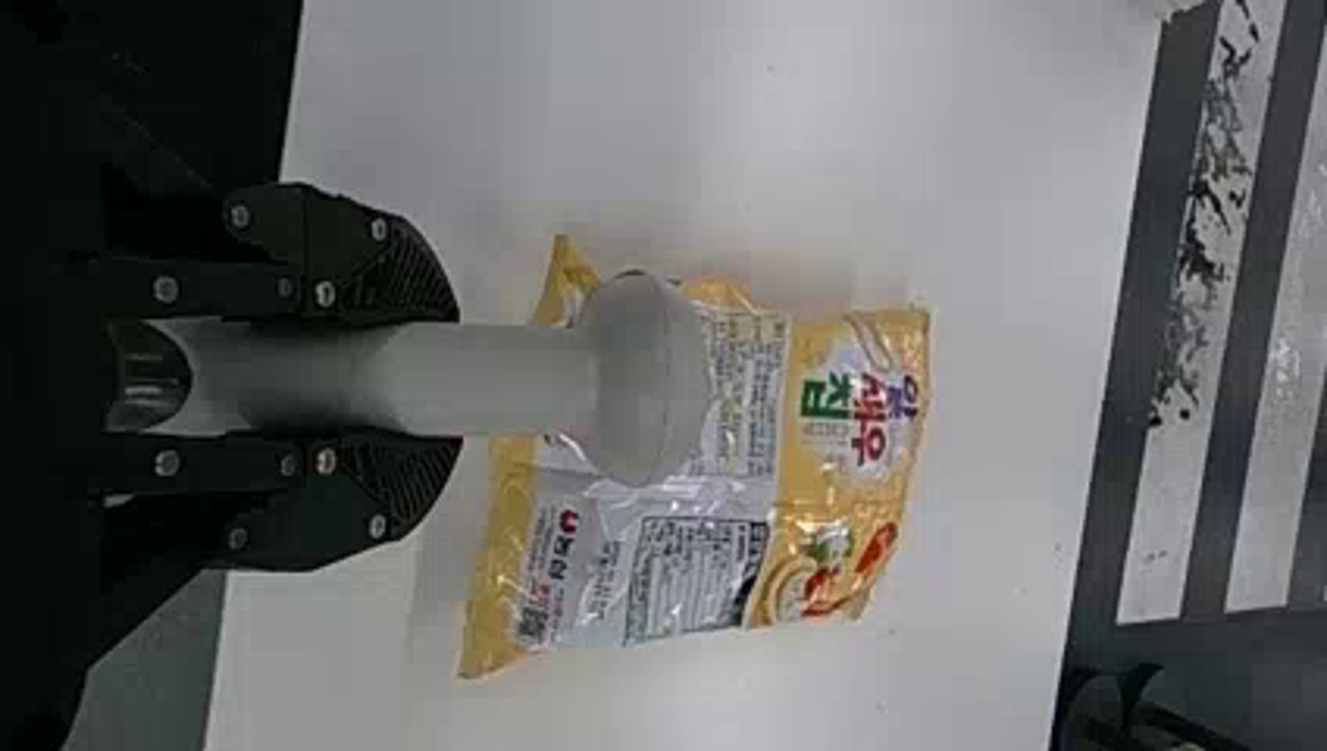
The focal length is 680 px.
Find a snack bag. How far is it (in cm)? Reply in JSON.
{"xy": [752, 542], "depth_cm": 30.8}
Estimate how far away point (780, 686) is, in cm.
40.9
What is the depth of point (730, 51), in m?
0.354
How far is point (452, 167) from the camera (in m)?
0.288
